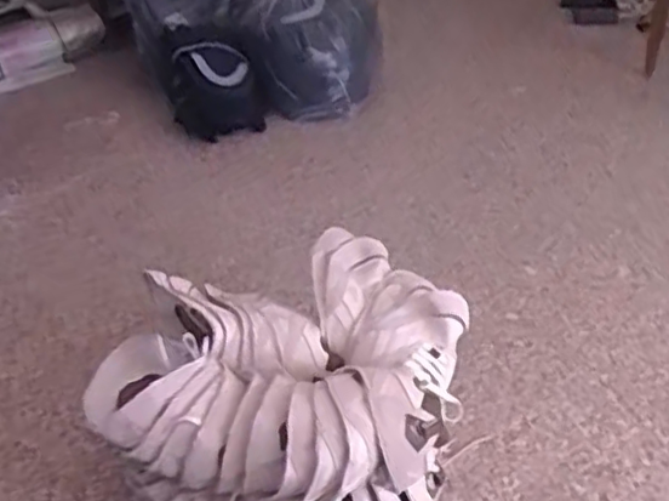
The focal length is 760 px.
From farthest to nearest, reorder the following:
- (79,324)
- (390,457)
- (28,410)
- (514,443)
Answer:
1. (79,324)
2. (28,410)
3. (514,443)
4. (390,457)

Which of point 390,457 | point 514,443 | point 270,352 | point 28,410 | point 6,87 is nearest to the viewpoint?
point 390,457

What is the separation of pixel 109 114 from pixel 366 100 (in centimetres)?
52.1

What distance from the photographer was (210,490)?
0.871m

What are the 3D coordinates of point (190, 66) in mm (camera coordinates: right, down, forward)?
(-267, -343, 1462)

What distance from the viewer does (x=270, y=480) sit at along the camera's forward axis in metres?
0.820

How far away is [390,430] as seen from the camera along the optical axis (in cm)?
79.3

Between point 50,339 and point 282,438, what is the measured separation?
61.6 cm

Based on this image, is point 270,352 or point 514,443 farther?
point 514,443

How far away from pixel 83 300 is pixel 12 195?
0.379m

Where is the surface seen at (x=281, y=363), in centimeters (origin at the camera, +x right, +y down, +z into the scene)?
(-6.2, 13.4, 89.8)

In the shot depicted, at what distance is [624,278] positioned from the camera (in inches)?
50.07

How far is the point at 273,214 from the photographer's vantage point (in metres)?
1.402

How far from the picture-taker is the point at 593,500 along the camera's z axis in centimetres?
96.4

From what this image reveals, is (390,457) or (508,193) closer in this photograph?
(390,457)

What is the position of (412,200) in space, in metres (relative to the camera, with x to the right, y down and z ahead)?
(0.149, -0.094, 1.432)

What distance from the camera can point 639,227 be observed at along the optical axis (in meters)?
1.343

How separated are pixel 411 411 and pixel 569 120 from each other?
1.052 metres

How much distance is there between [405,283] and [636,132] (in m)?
0.955

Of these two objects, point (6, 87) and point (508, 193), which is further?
point (6, 87)

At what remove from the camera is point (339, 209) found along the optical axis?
1.410 m

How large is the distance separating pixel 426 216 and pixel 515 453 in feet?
1.723

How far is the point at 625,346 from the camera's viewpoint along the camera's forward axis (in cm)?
114.3
